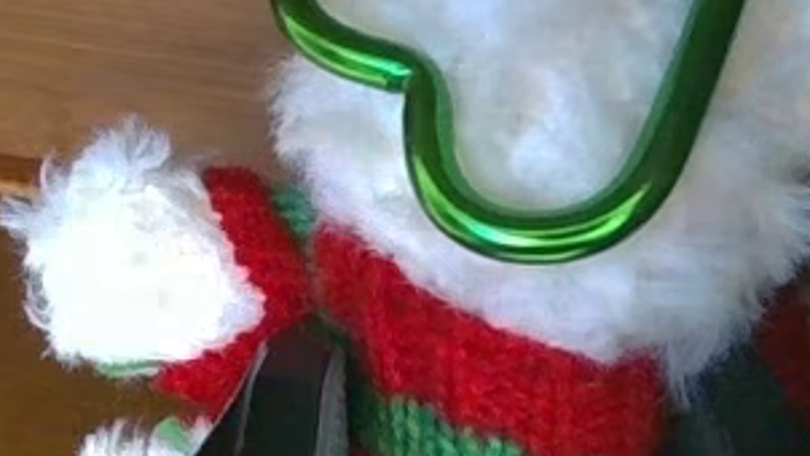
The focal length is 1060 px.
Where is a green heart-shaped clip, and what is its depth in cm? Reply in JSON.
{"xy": [497, 232], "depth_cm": 7.7}
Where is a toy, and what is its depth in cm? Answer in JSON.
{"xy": [513, 382], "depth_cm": 8.3}
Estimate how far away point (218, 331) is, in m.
0.10
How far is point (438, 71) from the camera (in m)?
0.08
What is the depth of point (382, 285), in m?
0.09
